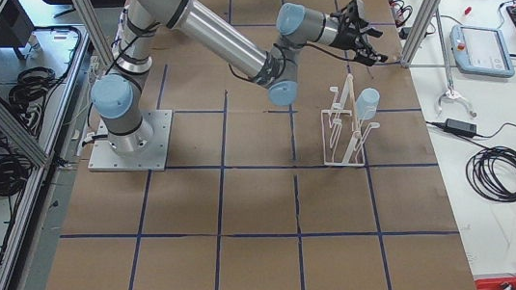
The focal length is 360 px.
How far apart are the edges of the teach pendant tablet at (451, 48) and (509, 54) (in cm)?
24.1
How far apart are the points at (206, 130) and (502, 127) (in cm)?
110.7
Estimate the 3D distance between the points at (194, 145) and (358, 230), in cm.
60.6
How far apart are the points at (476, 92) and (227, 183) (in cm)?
109.3
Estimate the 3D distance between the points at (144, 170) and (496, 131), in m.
1.292
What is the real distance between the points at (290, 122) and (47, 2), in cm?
260.7
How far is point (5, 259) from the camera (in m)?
1.701
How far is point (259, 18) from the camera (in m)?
1.558
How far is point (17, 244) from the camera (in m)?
1.759
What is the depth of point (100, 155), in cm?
118.5
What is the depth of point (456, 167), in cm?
126.0
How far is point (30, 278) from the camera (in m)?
1.821
